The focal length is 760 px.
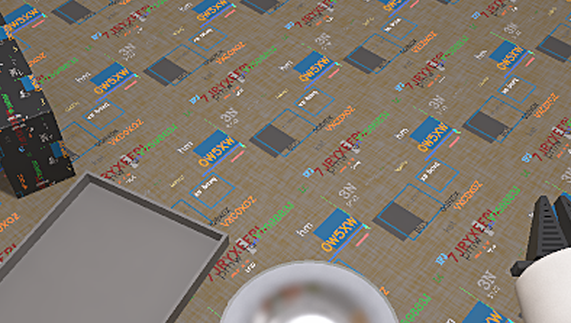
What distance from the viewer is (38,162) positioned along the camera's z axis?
2.502 ft

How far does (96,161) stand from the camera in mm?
815

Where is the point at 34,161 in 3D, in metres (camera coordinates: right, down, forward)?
(-0.249, 0.000, 0.758)

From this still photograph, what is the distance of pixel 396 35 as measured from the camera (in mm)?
941

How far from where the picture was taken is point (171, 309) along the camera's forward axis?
26.76 inches

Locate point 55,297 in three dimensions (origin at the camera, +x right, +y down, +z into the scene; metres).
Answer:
(-0.213, 0.127, 0.706)

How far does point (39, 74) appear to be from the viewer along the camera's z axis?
2.955 feet

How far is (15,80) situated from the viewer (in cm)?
75.1

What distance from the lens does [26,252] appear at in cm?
73.8

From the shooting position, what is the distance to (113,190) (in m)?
0.779

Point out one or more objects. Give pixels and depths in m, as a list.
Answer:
- tray [84,299]: 0.704 m
- box [9,103]: 0.731 m
